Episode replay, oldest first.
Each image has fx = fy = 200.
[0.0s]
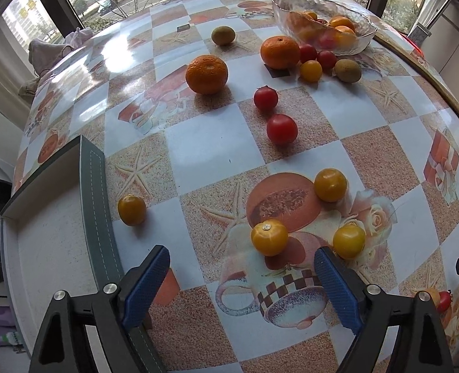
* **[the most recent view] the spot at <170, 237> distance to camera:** 130 millimeters
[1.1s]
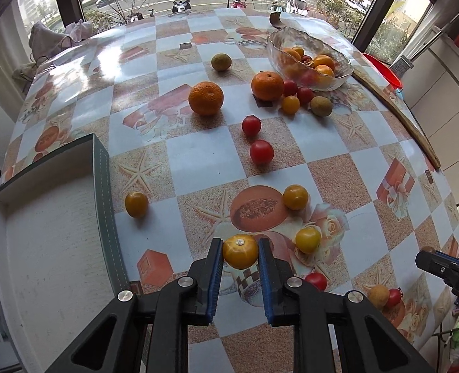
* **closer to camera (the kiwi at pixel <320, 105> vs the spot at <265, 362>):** The spot at <265, 362>
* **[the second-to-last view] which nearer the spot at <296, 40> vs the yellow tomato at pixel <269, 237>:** The yellow tomato at pixel <269, 237>
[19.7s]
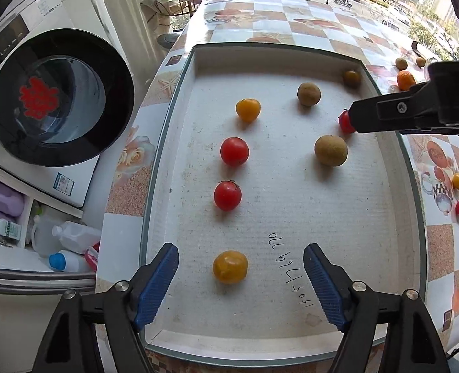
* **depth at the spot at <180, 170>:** 166 millimeters
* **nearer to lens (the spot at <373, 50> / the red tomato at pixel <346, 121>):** The red tomato at pixel <346, 121>
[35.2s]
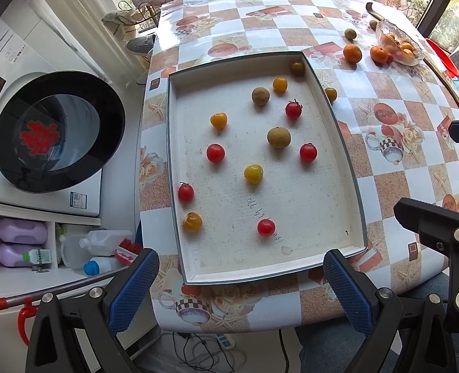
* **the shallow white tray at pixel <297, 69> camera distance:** 251 millimeters
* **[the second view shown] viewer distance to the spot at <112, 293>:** 131 millimeters
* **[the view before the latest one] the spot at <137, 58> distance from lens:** 855 millimeters
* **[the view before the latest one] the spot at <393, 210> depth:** 137 millimeters
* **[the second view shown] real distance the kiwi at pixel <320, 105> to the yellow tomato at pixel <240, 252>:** 191 millimeters
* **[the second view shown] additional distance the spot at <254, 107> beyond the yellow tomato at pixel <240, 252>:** 108 millimeters
